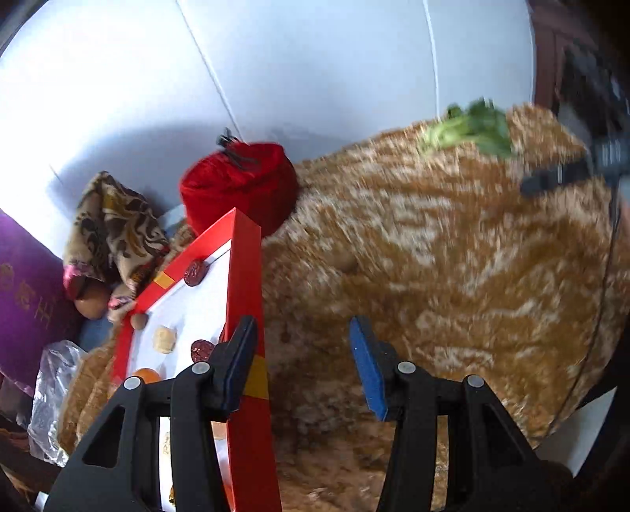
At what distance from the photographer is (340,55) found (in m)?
0.29

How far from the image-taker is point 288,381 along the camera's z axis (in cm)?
19.9

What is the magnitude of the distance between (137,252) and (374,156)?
1.353 ft

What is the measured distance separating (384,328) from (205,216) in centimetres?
24.8

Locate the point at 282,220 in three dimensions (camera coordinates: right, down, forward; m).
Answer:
(-0.028, -0.052, 0.322)

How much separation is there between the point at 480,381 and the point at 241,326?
101 mm

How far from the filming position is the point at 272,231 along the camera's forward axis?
1.042 ft

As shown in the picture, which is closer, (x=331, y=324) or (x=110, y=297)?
(x=331, y=324)

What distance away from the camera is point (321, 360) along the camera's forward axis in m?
0.21

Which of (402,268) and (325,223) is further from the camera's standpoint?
(325,223)

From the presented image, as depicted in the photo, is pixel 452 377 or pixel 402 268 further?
pixel 402 268

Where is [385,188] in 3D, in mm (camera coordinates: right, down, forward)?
(115, -99, 317)

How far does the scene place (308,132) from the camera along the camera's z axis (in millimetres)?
388

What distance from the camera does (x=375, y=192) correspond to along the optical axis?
320 mm

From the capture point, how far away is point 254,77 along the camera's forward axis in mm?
295

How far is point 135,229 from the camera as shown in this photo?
335 mm

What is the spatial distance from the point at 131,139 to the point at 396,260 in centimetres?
45.8

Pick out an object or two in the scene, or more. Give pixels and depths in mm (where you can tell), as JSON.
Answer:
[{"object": "plastic bag", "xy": [51, 390]}, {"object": "red-rimmed tray", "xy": [243, 276], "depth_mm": 158}]
